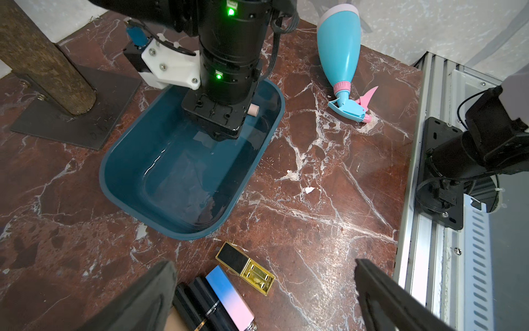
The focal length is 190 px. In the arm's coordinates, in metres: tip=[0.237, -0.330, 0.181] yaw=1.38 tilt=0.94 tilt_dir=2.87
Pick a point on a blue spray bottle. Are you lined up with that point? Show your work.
Blue spray bottle: at (340, 48)
Going straight down, the gripper lands at: (251, 266)
Offset right in the picture ≈ 0.161 m
Offset up in the picture ≈ 0.343 m
Picture right, in the arm's axes = (cos(yaw), sin(yaw)) = (cos(1.38), sin(1.38)) = (0.190, 0.982)
Picture up, in the arm's axes = (-sin(yaw), cos(yaw)) = (-0.982, 0.190)
Move = offset right × picture right + offset up × picture up = 0.161 × (0.190, 0.982) + 0.343 × (-0.982, 0.190) = (-0.306, 0.223) m
Target = tip + move = (0.237, -0.330) + (-0.306, 0.223) = (-0.069, -0.107) m
Length of the move = √((-0.306)² + 0.223²) = 0.379 m
Lined up (within 0.02 m)? 0.379 ≥ 0.02, so no
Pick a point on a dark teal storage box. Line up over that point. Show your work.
Dark teal storage box: at (120, 197)
Going straight down, the gripper lands at: (251, 266)
Offset right in the picture ≈ -0.152 m
Offset up in the picture ≈ 0.066 m
Picture right, in the arm's axes = (cos(yaw), sin(yaw)) = (cos(1.38), sin(1.38)) = (0.190, 0.982)
Picture up, in the arm's axes = (-sin(yaw), cos(yaw)) = (-0.982, 0.190)
Move = offset right × picture right + offset up × picture up = -0.152 × (0.190, 0.982) + 0.066 × (-0.982, 0.190) = (-0.094, -0.137) m
Target = tip + move = (0.237, -0.330) + (-0.094, -0.137) = (0.143, -0.467) m
Length of the move = √((-0.094)² + (-0.137)²) = 0.166 m
Lined up before the move (within 0.02 m)? 0.166 ≥ 0.02, so no
